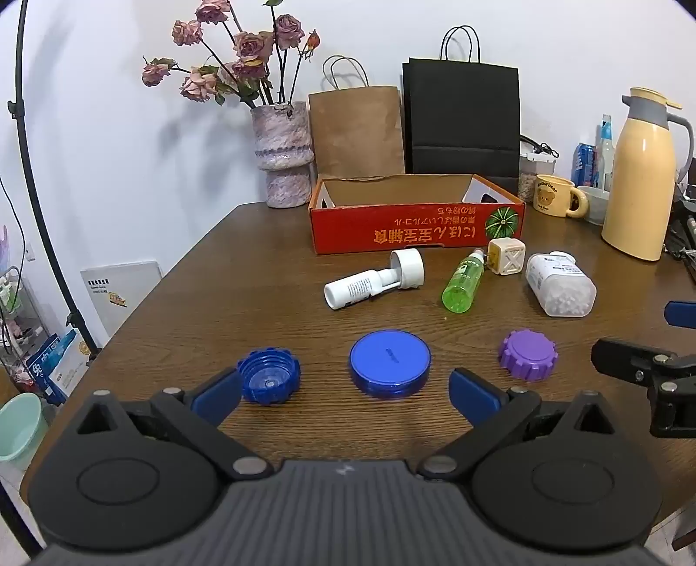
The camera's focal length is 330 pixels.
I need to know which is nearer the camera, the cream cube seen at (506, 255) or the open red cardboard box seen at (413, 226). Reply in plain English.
That's the cream cube.

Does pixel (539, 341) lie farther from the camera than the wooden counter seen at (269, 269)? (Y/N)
N.

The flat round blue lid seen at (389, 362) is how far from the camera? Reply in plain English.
The camera is 25.4cm from the flat round blue lid seen at (389, 362).

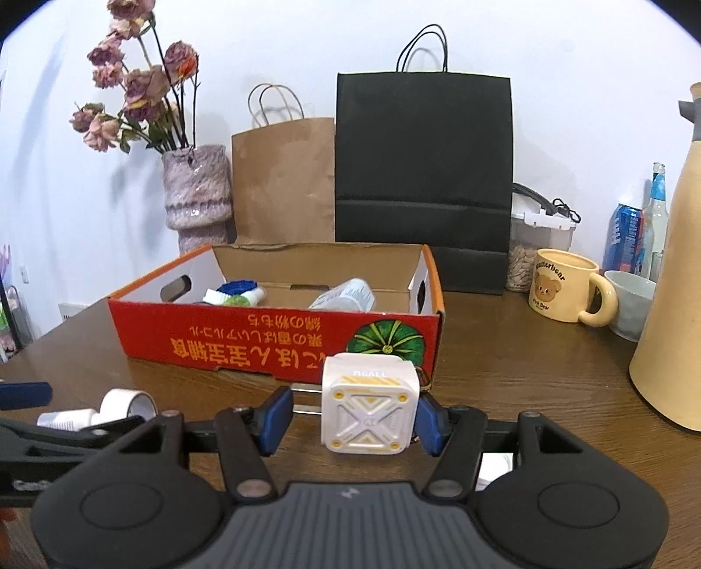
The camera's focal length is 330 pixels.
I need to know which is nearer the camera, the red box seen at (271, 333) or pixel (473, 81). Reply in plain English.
That's the red box seen at (271, 333).

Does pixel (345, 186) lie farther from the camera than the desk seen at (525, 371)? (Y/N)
Y.

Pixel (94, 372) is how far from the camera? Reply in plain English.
The camera is 27.4cm from pixel (94, 372).

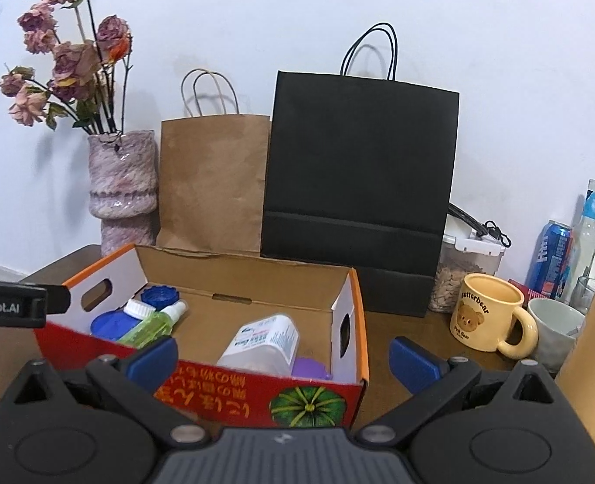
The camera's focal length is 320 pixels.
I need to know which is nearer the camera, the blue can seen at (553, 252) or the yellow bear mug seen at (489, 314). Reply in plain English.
That's the yellow bear mug.

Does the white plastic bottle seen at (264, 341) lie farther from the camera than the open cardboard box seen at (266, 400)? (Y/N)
Y.

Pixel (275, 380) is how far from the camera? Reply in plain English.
The camera is 21.8cm from pixel (275, 380).

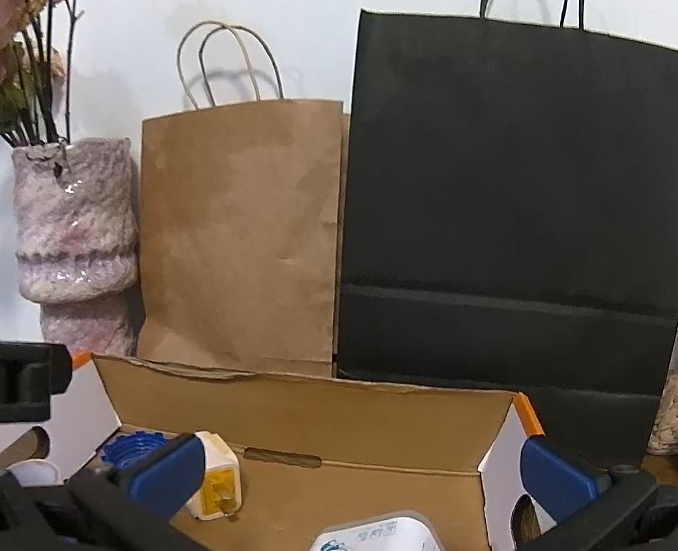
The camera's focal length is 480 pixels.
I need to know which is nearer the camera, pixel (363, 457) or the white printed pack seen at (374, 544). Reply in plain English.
That's the white printed pack seen at (374, 544).

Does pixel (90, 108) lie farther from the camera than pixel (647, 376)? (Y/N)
Y.

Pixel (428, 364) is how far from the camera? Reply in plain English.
The camera is 34.3cm from pixel (428, 364).

